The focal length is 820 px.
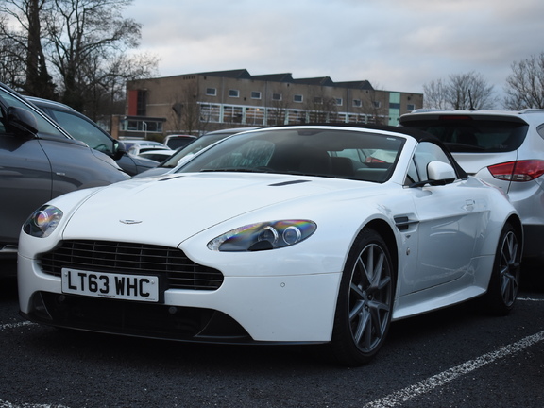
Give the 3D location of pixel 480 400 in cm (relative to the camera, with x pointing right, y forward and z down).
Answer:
(93, 369, 88)

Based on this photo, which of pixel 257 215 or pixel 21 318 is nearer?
pixel 257 215

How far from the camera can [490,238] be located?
5.93 m

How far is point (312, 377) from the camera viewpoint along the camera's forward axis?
398cm

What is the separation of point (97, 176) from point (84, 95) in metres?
47.1

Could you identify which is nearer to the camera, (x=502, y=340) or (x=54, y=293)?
(x=54, y=293)

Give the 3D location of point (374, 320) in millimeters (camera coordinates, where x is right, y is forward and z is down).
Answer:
(549, 4408, 625)

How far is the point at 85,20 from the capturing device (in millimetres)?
50755

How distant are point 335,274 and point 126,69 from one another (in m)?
50.5

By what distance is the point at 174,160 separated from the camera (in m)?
9.27

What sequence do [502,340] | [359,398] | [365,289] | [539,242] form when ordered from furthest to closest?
[539,242]
[502,340]
[365,289]
[359,398]

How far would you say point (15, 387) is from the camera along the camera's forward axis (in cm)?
360

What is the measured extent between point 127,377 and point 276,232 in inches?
38.1

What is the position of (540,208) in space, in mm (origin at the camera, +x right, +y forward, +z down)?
(2341, 7166, 37)

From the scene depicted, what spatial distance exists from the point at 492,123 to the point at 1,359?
4.92 meters

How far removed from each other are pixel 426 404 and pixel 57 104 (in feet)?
22.4

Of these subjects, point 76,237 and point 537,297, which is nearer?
point 76,237

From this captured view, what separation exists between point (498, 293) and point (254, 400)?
2.99 m

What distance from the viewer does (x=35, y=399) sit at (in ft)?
11.3

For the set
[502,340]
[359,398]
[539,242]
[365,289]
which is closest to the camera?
[359,398]

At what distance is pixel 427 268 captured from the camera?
5018 millimetres

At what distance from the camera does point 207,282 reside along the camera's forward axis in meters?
3.83

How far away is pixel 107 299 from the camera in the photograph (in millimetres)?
3973
